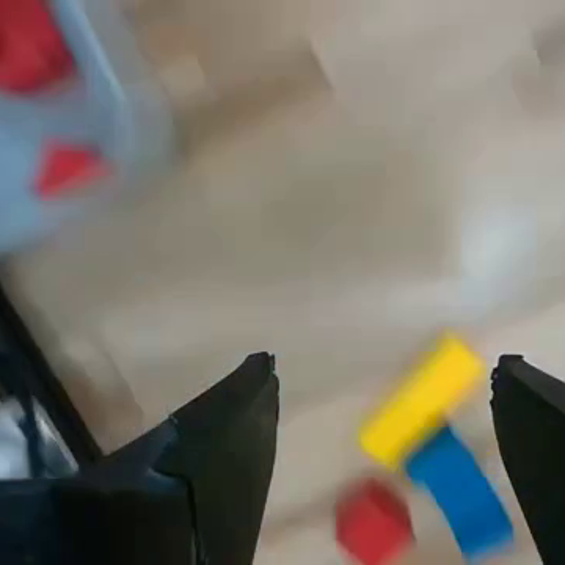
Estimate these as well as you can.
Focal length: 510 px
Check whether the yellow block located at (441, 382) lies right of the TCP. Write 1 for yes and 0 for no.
1
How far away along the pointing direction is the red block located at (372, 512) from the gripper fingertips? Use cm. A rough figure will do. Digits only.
11
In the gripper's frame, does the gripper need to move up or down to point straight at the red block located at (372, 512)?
down
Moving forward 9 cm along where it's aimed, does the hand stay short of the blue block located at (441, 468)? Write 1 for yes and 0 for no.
1
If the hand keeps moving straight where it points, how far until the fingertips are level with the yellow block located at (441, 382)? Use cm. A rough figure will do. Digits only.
13
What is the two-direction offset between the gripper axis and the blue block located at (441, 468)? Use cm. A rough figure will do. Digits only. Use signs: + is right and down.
(4, 12)
